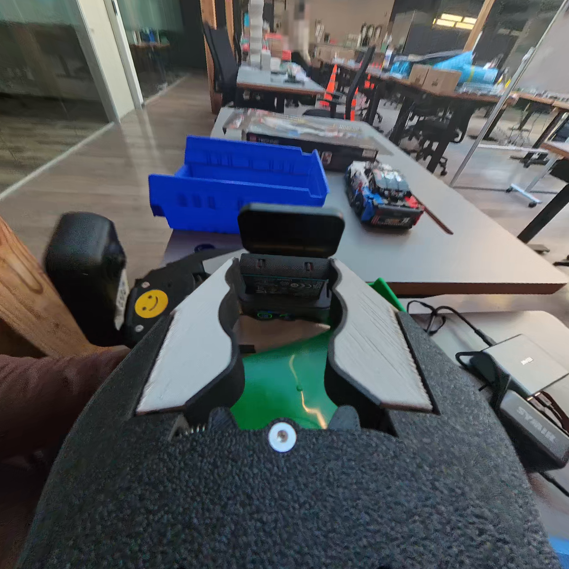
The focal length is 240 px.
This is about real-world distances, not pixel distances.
The Euclidean distance from pixel (78, 148) to pixel (157, 50) measures 3.98 m.
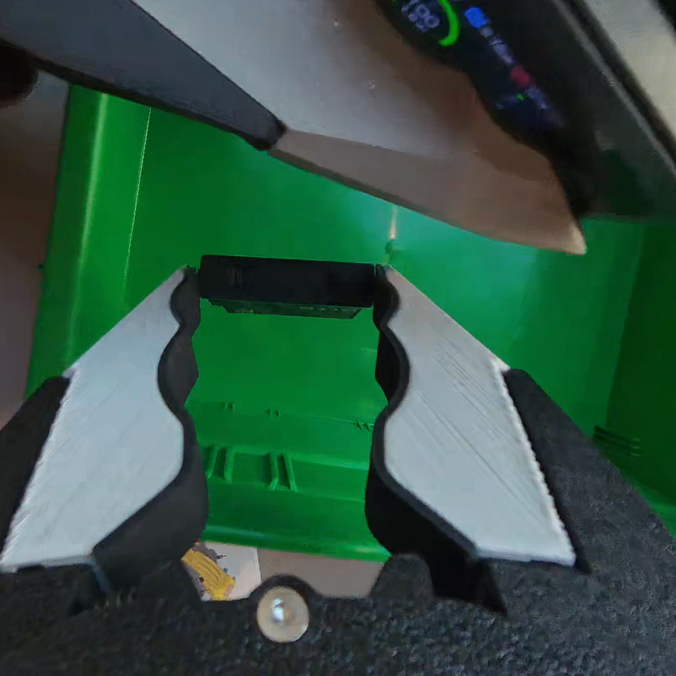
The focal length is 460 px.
The Euclidean distance from pixel (554, 208) to pixel (348, 28) measures 0.05 m.
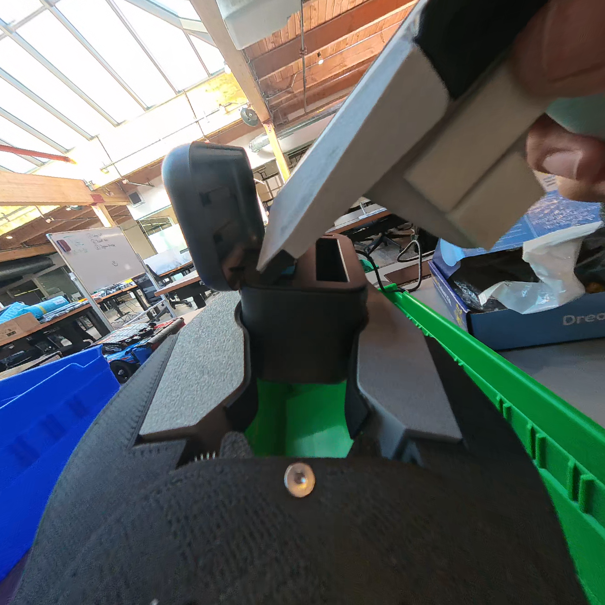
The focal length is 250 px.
The Euclidean distance from pixel (43, 67) to pixel (214, 378) measures 7.98 m.
